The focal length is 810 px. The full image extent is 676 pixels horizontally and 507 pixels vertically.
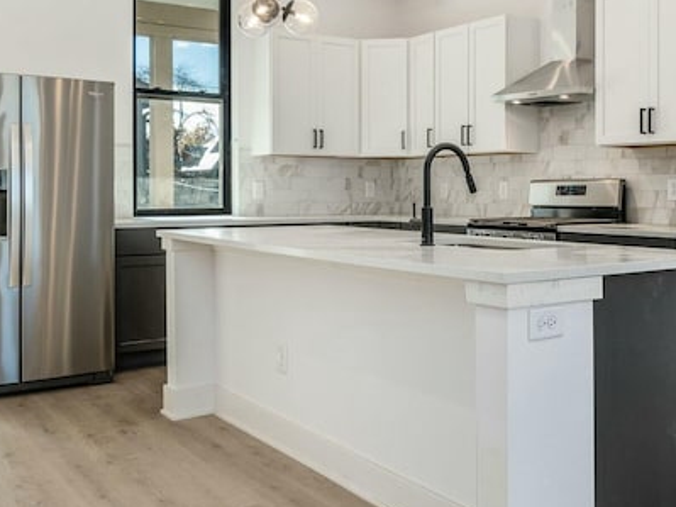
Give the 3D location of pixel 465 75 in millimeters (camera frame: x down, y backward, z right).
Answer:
(-1231, -5487, 878)

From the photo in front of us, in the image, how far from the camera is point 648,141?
4.25 meters

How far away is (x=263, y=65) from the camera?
232 inches

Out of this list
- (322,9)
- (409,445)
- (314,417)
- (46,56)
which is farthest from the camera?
(322,9)

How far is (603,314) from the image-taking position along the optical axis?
7.25ft

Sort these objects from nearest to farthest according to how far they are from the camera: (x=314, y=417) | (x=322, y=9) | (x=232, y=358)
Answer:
(x=314, y=417), (x=232, y=358), (x=322, y=9)

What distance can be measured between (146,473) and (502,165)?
135 inches

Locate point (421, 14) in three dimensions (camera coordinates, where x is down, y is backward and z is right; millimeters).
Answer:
(-1952, -6481, 676)

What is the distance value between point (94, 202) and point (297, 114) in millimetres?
1777

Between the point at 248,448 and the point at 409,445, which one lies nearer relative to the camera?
the point at 409,445

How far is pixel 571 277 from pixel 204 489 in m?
1.66

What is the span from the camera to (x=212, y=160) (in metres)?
6.01

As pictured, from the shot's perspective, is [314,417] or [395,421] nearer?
[395,421]

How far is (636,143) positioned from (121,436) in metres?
3.02

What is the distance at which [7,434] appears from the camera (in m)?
3.84

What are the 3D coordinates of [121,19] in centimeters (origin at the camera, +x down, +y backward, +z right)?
(-157, -549, -145)

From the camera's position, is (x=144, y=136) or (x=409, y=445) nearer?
(x=409, y=445)

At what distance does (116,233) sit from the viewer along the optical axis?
16.6 ft

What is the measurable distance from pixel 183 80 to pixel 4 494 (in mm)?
3467

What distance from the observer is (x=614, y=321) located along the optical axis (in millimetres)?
2229

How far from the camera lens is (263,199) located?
6.15 meters

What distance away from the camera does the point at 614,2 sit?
4.37 metres

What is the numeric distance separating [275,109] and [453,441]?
149 inches
